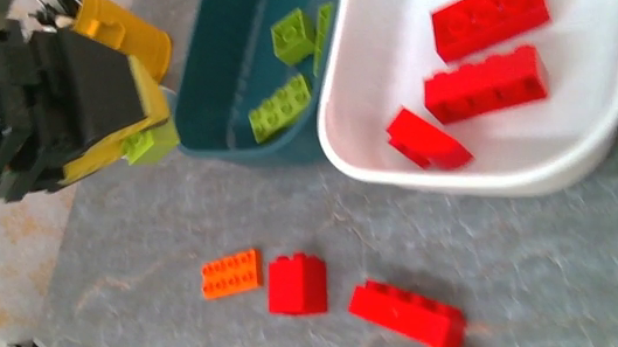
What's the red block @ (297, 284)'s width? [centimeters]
4.3 cm

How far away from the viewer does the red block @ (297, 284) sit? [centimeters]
32.0 cm

